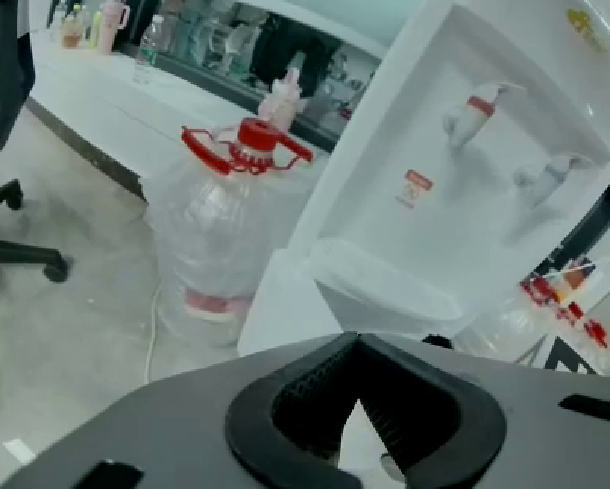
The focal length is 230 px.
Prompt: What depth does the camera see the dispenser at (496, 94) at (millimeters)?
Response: I'd estimate 127mm.

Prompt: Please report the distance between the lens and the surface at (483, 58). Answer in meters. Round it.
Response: Maybe 0.14m.

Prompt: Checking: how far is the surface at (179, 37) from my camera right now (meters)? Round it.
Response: Roughly 0.93m from the viewpoint.

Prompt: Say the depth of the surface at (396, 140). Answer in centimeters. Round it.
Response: Close to 22cm.

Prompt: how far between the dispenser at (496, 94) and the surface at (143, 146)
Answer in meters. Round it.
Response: Around 0.91m.

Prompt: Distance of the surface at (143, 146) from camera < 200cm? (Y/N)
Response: Y.

